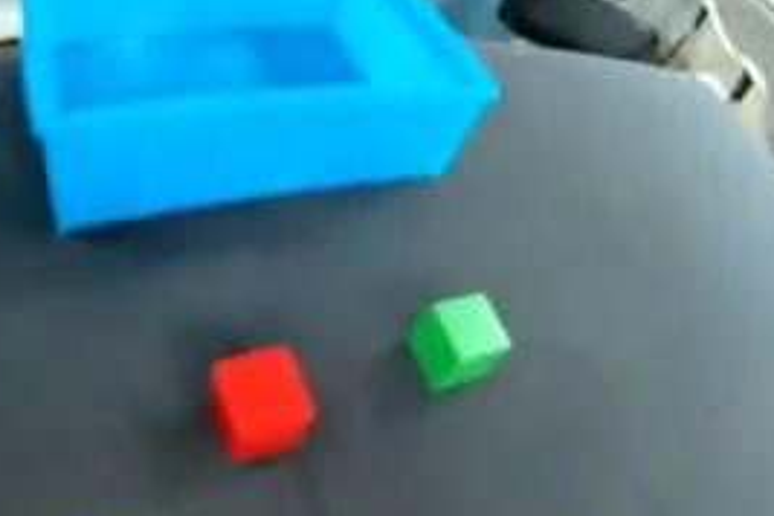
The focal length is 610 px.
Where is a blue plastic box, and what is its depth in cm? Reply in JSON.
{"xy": [198, 68], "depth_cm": 34.0}
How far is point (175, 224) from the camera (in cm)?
28.2
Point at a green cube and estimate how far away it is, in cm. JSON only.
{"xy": [456, 340], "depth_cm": 26.1}
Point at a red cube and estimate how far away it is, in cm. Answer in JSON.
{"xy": [262, 401], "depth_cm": 21.9}
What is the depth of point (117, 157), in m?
0.24
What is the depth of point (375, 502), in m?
0.24
